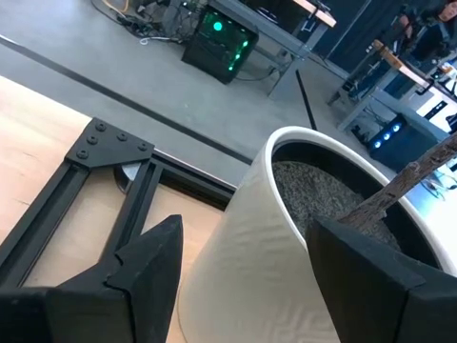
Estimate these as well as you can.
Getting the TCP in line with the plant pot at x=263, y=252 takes 1.0 cm to the right and 2.3 cm down.
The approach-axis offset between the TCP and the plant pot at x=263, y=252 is 1.8 cm.
